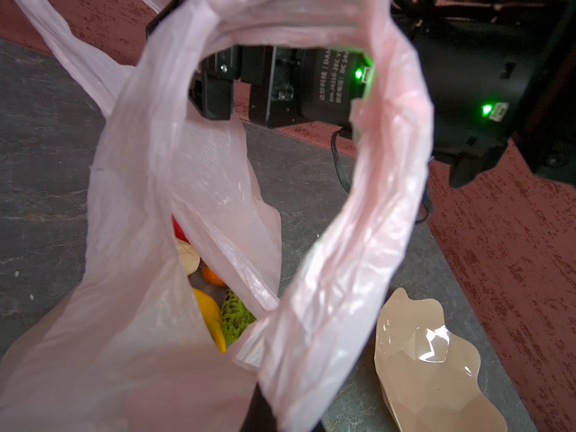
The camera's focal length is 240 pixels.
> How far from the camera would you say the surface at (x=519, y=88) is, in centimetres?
10.2
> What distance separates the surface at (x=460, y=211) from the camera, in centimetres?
75.8
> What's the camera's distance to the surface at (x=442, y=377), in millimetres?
437
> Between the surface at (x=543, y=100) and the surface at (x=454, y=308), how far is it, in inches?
24.8
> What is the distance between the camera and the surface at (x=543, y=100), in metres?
0.107
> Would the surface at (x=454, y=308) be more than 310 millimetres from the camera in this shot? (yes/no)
Yes.
